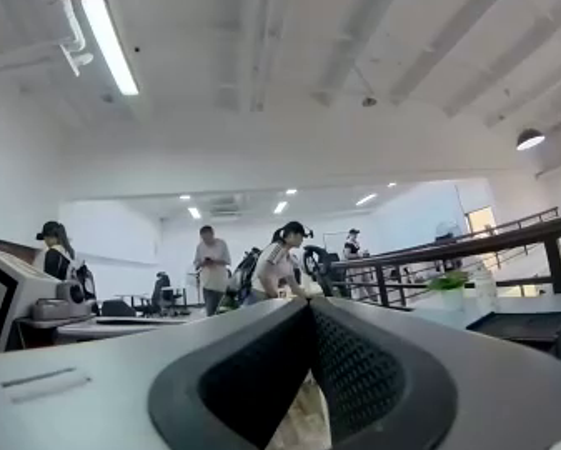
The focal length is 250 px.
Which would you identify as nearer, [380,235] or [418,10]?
[418,10]

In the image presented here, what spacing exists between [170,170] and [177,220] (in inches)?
109.10

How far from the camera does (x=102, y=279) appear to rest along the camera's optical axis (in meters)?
4.27

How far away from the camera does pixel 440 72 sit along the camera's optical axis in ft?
10.77

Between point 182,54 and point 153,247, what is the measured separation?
4.58 meters

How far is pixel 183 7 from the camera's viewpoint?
6.174ft

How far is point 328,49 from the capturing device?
2.78 metres

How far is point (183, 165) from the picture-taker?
11.201 feet

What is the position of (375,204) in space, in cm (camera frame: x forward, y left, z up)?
(542.2, -213.8, 42.6)

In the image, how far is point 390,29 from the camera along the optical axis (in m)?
2.48

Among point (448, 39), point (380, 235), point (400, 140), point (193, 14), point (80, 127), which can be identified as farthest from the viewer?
point (380, 235)

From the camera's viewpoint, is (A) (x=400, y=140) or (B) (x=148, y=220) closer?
(A) (x=400, y=140)

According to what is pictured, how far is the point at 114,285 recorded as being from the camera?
459.0 centimetres

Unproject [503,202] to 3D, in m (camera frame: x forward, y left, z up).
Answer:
(4.429, -4.994, 0.287)

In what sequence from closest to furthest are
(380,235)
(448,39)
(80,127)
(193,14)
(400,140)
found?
(193,14)
(448,39)
(80,127)
(400,140)
(380,235)

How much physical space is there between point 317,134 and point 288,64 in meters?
1.21

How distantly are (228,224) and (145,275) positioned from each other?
228.8cm

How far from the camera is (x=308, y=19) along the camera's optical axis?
7.467 ft

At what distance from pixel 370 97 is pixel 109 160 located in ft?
12.34

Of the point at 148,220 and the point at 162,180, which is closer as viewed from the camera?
the point at 162,180

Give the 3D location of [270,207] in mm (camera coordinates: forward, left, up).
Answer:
(5559, 224, 378)

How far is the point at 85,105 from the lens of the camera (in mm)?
2791

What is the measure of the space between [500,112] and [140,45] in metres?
6.76
